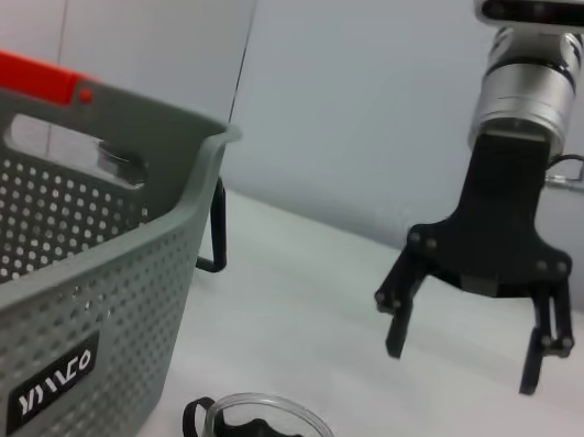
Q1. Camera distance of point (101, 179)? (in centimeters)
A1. Somewhere near 45.6 cm.

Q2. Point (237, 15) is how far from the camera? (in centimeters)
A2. 92.1 cm or so.

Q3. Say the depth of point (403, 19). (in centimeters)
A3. I'd say 89.8 cm.

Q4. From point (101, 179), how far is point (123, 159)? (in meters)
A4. Best guess: 0.134 m.

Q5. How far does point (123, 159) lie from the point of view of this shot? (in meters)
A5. The camera is 0.586 m from point (123, 159).

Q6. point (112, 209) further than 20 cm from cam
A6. yes

